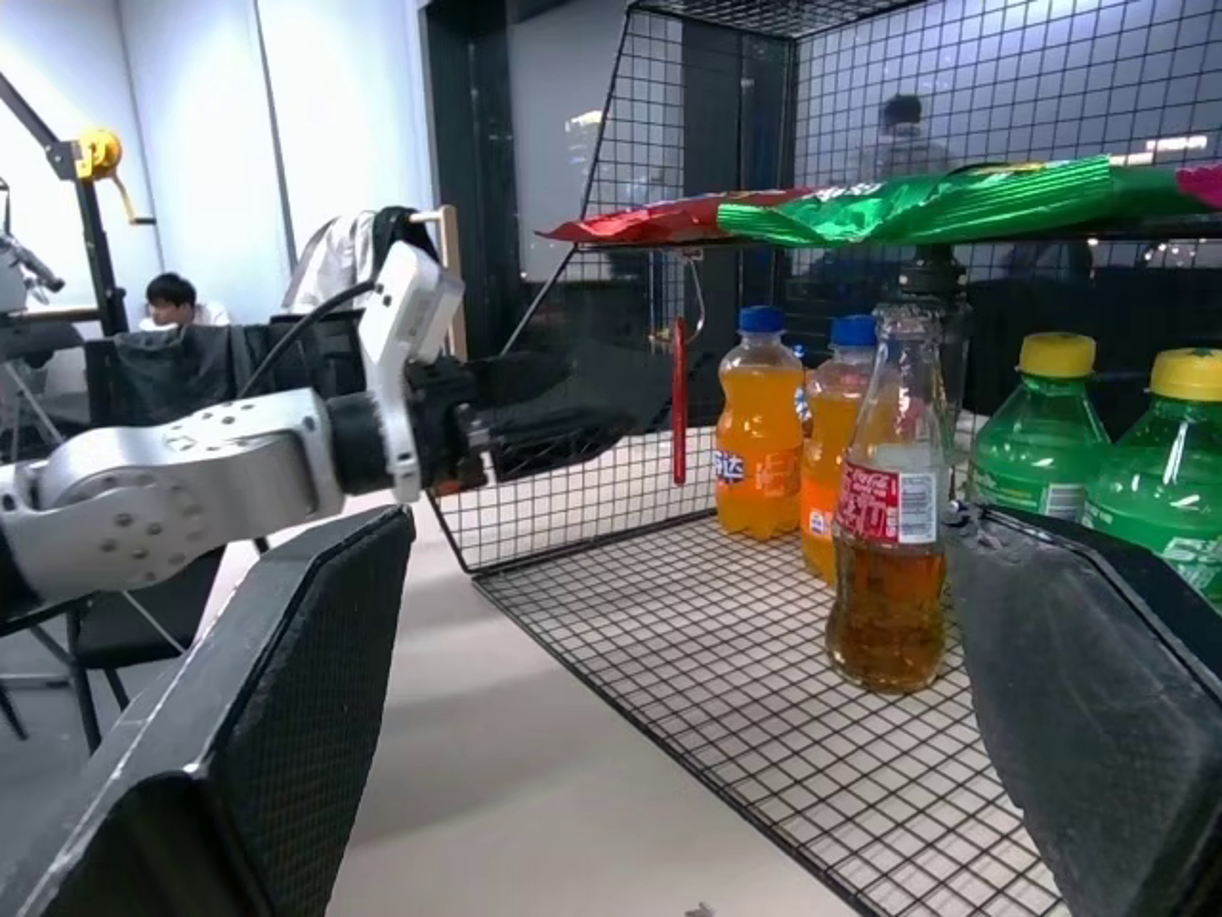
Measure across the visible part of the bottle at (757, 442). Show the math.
Real span ≈ 15.8 cm
Endpoints: (753, 535), (765, 306)
Apparent span = √((765 - 753)² + (535 - 306)²) = 229 px
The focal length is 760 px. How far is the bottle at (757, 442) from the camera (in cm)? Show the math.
Distance = focal length × real span / apparent span = 760 × 15.8 / 229 = 52.4 cm
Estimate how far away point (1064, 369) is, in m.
0.330
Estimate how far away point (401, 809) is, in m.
0.293
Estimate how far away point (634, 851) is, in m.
0.268
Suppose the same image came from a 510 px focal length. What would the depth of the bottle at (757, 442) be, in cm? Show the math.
Distance = focal length × real span / apparent span = 510 × 15.8 / 229 = 35.2 cm
